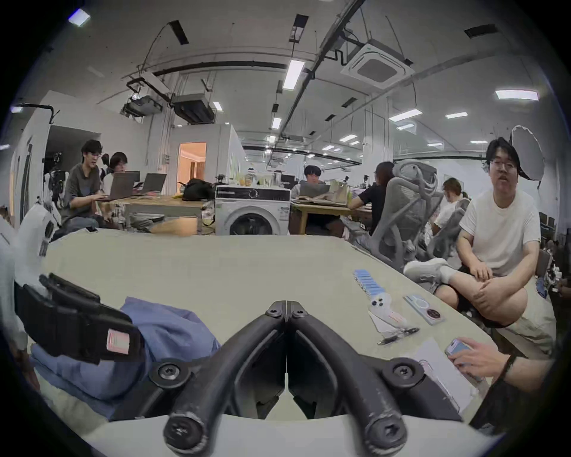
**How much distance separates the camera from the spot at column 149, row 134?
A. 1.2 meters
B. 2.2 meters
C. 4.0 meters
D. 0.7 meters**
C

**camera to the spot at column 273, row 225 distance pls
A. 0.6 meters
B. 1.4 meters
C. 6.1 meters
D. 2.9 meters**
B

**Need depth of the spot at column 197, row 187 from the camera.
A. 1.1 meters
B. 0.5 meters
C. 0.7 meters
D. 0.3 meters**
A

**Using depth, how far is the spot at column 190, row 120 from the spot at column 339, row 258?
A. 10.3 meters
B. 4.1 meters
C. 6.5 meters**
C

**Does the spot at column 220, row 86 sit beyond the 2 meters mark from the camera?
A. No
B. Yes**
B

**What's the length of the vector from the spot at column 197, row 187 to the spot at column 149, row 134?
A. 5.7 meters
B. 11.1 meters**
A

**Estimate the camera's range to the spot at column 178, row 133.
A. 3.0 meters
B. 4.7 meters
C. 7.4 meters
D. 2.0 meters**
B

**Is distance camera to the spot at column 339, row 258 smaller than 0.3 meters?
A. No
B. Yes**
A

